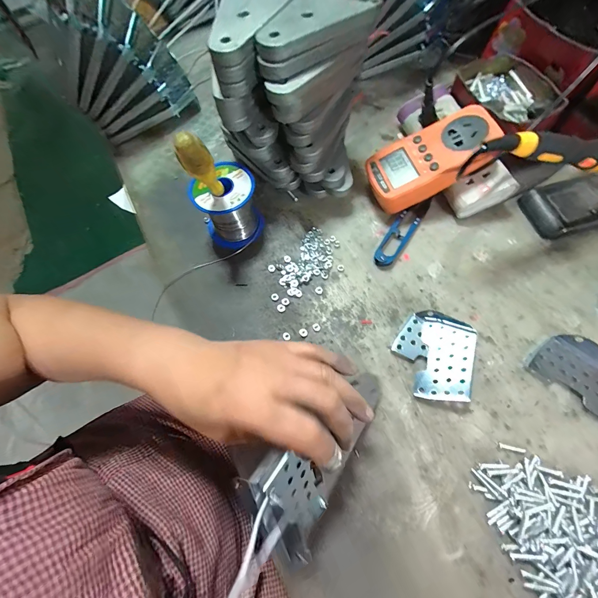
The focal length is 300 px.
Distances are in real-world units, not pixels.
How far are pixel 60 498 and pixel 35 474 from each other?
2.3 centimetres

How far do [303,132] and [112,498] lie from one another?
1.153 ft

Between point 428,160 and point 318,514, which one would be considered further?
point 428,160

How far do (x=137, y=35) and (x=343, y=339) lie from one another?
0.41 meters

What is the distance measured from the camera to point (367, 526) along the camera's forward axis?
23.2cm

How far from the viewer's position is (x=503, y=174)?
312 mm

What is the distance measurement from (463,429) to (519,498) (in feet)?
0.18

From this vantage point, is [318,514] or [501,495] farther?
[501,495]

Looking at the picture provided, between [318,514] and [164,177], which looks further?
[164,177]

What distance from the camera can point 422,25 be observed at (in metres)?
0.39

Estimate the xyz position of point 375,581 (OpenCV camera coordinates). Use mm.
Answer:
(56, 208, 219)

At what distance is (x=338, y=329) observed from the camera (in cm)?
29.7

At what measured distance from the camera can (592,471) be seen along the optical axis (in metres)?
0.24

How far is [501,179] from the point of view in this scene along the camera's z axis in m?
0.31

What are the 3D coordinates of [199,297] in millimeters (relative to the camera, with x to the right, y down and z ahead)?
(-108, -1, 321)

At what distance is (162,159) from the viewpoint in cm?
40.3

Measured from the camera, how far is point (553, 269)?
1.020 feet

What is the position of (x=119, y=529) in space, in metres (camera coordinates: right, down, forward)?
(-0.133, 0.171, 0.221)

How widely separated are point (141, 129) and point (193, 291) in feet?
0.88

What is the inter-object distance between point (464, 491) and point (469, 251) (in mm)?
228

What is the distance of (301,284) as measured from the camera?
31.6 cm

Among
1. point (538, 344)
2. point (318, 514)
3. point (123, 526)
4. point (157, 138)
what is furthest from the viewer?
point (157, 138)

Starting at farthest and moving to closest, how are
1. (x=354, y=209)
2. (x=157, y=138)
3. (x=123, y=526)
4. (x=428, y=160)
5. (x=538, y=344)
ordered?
(x=157, y=138), (x=354, y=209), (x=428, y=160), (x=538, y=344), (x=123, y=526)
